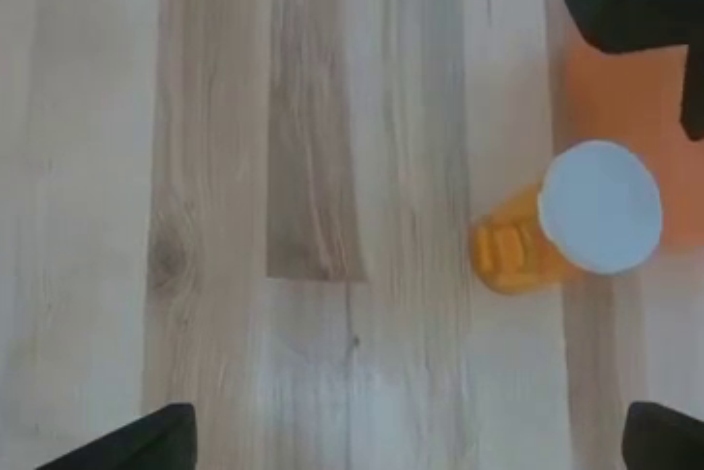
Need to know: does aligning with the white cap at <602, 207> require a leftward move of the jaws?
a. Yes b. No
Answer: b
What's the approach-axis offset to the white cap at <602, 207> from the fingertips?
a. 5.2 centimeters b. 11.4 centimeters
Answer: b
